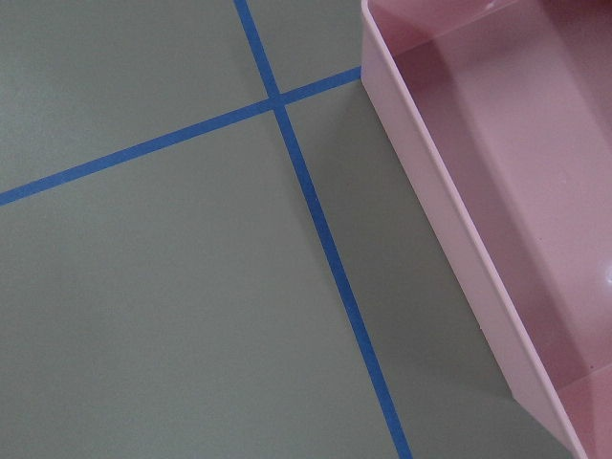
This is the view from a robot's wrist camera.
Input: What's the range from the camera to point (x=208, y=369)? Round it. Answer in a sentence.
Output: The estimated depth of point (x=208, y=369) from the camera is 14 inches.
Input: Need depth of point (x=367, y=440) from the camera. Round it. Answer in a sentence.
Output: In this image, the depth of point (x=367, y=440) is roughly 14 inches.
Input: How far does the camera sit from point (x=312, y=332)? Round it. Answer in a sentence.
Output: Along the camera's viewing axis, point (x=312, y=332) is 14 inches out.
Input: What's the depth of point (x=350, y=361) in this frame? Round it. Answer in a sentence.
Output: Along the camera's viewing axis, point (x=350, y=361) is 14 inches out.
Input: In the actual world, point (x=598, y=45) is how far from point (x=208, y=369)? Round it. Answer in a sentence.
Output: Point (x=598, y=45) and point (x=208, y=369) sit about 16 inches from each other.
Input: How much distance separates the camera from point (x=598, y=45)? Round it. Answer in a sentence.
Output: From the viewpoint of this photo, point (x=598, y=45) is 14 inches away.
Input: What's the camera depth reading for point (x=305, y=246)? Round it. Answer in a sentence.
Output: From the look of it, point (x=305, y=246) is 14 inches from the camera.
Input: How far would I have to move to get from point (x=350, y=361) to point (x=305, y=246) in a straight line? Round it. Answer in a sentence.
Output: The real-world distance between point (x=350, y=361) and point (x=305, y=246) is approximately 4 inches.
